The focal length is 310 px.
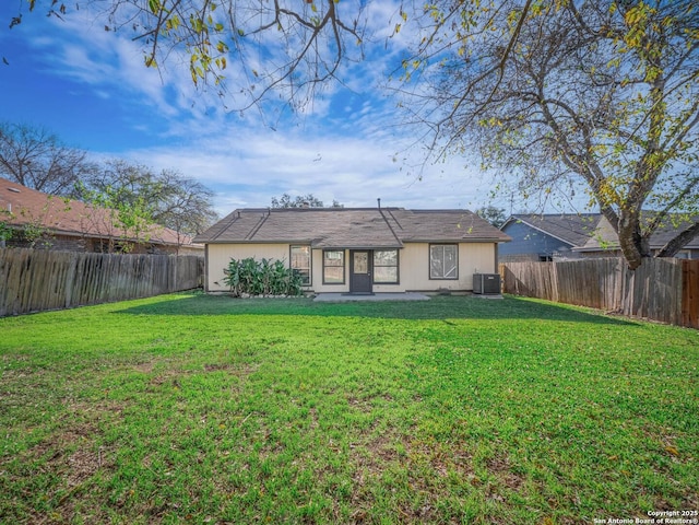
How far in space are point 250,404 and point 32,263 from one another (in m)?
9.35

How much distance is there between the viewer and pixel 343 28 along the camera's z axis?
3111 mm

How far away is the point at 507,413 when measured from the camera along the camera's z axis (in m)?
3.17

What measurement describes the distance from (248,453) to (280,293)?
11122 millimetres

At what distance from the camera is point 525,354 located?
5148 millimetres

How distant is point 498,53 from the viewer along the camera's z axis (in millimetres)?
4109

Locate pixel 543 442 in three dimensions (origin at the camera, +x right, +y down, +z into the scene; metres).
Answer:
(1.66, 1.54, 2.69)

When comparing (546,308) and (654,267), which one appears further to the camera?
(546,308)

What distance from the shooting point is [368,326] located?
734 centimetres

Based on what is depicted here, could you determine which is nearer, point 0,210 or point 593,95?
point 593,95

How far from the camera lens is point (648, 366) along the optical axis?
4.62 metres

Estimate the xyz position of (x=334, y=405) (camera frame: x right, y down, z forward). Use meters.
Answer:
(-0.16, 1.51, 3.34)

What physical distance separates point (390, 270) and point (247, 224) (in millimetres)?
7364

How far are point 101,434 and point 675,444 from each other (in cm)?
500

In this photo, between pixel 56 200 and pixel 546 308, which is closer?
pixel 546 308

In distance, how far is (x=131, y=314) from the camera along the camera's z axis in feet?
28.7

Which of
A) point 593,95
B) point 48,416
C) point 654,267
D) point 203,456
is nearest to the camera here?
point 203,456

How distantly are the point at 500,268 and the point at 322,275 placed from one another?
30.3 feet

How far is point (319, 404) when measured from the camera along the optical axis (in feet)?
11.0

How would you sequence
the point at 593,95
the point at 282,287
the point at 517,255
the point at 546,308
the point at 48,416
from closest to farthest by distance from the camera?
1. the point at 48,416
2. the point at 593,95
3. the point at 546,308
4. the point at 282,287
5. the point at 517,255

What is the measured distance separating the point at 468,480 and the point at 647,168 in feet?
22.1

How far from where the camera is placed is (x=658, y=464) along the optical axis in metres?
2.44

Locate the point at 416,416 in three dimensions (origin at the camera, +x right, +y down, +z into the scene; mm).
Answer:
(668, 1526, 3125)
